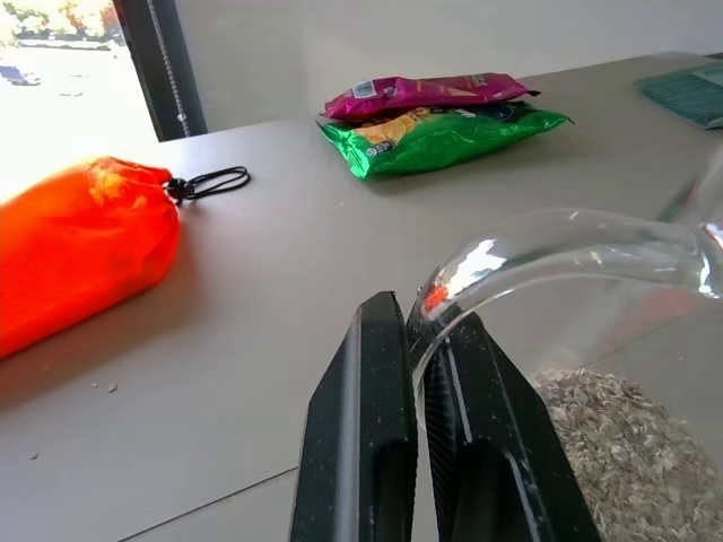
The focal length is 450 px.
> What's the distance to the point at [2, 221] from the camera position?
0.230 m.
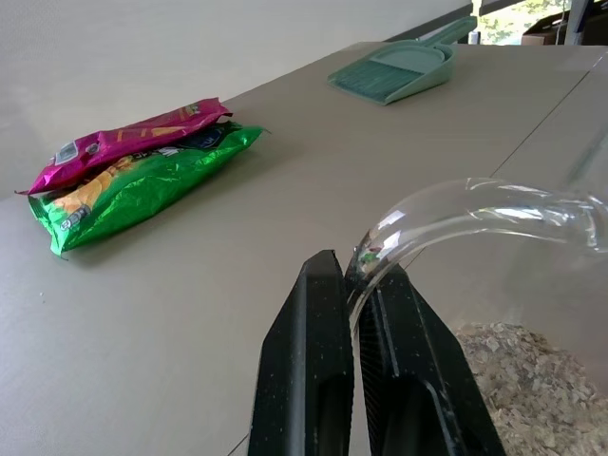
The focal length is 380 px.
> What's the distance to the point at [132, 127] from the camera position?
0.386 m.
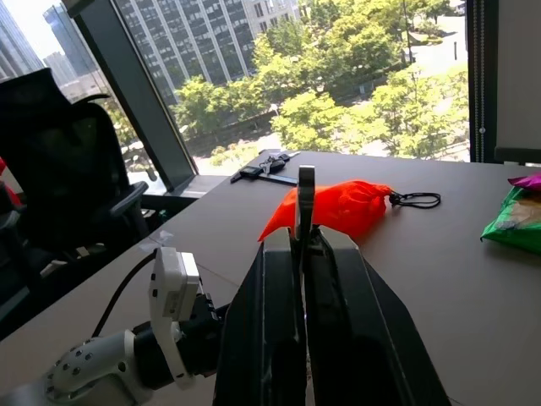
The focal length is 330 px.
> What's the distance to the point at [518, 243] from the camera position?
0.386 m.
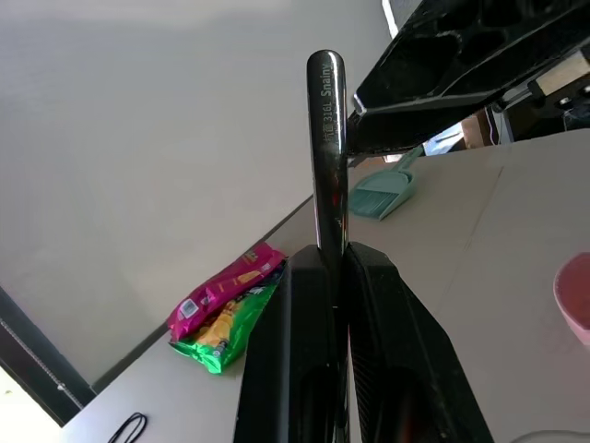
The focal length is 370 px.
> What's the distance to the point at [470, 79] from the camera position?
0.083 m.
